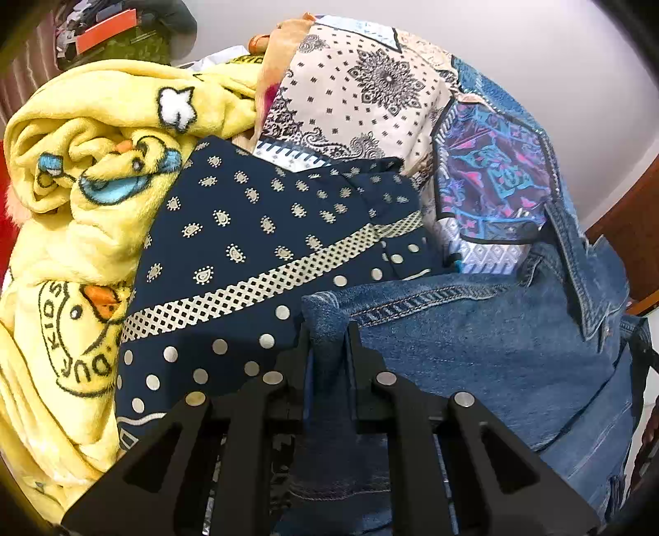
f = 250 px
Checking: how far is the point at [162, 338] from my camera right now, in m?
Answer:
It's 0.105 m away.
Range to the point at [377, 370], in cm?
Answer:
Somewhere near 8.4 cm.
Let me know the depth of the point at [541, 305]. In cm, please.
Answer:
Close to 13.3 cm.
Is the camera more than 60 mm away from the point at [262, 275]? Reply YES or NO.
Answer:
YES
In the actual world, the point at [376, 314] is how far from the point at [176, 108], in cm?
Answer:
~20.4 cm
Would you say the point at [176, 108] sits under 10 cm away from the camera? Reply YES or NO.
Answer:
NO
